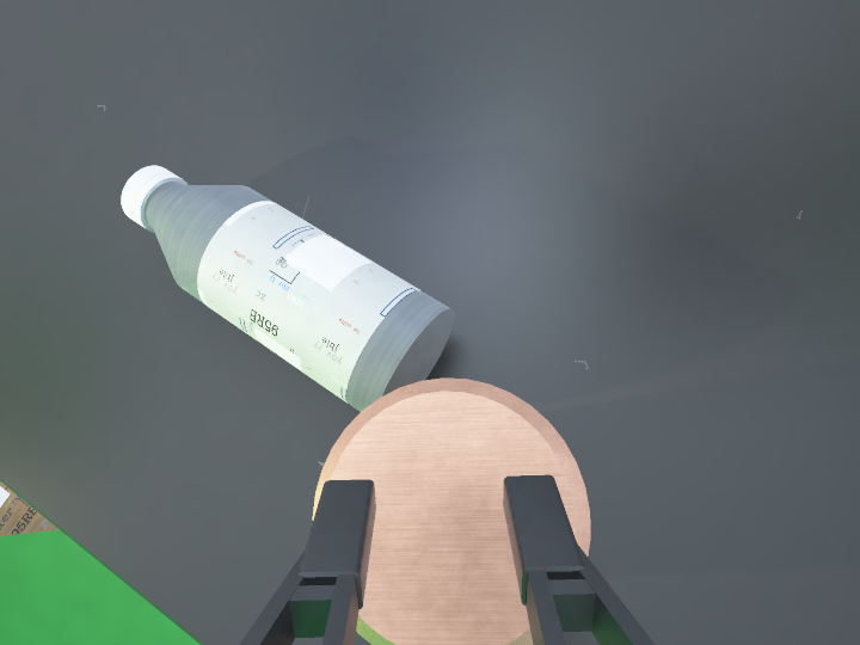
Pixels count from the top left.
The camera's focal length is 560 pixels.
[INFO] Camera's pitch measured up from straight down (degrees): 18
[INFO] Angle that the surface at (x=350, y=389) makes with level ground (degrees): 56
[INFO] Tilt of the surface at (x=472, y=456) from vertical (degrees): 90
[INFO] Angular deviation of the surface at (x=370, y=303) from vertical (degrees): 73
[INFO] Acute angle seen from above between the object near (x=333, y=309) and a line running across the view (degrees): 34
